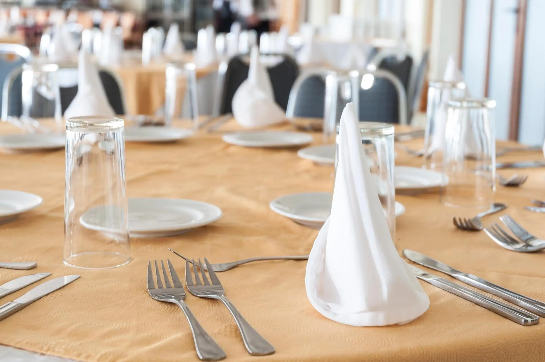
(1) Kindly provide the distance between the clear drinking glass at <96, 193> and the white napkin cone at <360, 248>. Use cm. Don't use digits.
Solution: thirty centimetres
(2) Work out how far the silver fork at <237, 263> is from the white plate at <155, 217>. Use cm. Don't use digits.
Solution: twenty centimetres
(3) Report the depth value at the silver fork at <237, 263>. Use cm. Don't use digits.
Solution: one hundred two centimetres
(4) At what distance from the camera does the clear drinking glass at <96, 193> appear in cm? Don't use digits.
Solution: one hundred three centimetres
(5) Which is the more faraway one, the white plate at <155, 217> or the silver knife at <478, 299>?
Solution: the white plate
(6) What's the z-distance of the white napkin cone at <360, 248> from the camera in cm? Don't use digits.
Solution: ninety centimetres
